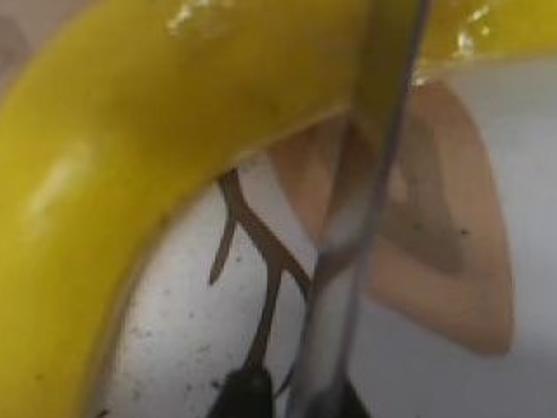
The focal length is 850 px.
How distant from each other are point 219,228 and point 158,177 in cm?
3.1

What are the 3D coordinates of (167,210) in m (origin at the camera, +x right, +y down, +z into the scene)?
(-0.016, 0.000, 0.126)

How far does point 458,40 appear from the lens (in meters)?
0.126

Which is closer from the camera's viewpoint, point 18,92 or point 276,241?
point 18,92

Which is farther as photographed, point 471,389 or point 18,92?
point 471,389

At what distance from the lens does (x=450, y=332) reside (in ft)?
0.510

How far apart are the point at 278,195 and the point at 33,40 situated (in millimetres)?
51

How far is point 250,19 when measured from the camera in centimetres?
12.0

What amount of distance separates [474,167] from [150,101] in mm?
66

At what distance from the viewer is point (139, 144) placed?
0.119 meters

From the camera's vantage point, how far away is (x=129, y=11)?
0.392ft

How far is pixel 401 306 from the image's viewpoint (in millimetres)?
154

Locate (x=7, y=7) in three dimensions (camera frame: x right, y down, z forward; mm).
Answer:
(-47, -35, 148)

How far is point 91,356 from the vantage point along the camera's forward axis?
0.128m

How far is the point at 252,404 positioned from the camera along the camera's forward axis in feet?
0.340

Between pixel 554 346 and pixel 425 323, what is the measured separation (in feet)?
0.080

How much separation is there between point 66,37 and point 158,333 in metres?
0.056

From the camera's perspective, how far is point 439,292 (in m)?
0.155

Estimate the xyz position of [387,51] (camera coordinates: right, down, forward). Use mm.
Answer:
(16, -23, 125)

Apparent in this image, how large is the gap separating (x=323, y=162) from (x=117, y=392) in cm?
5.5

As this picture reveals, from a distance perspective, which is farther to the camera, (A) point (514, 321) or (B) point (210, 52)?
(A) point (514, 321)
